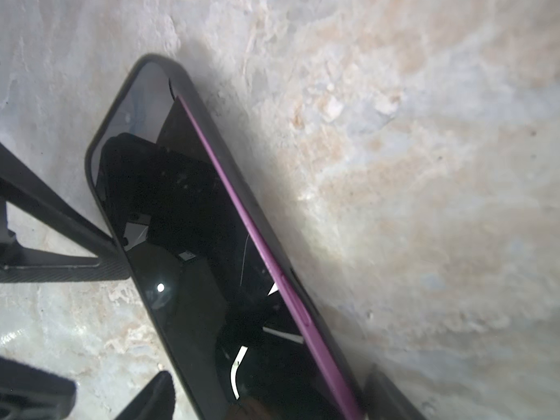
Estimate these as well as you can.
What's the left/right, up/down, in/out move that gets the jaws onto the phone? Measure in cm.
Answer: 0.0 cm to the right, 0.2 cm up and 0.2 cm forward
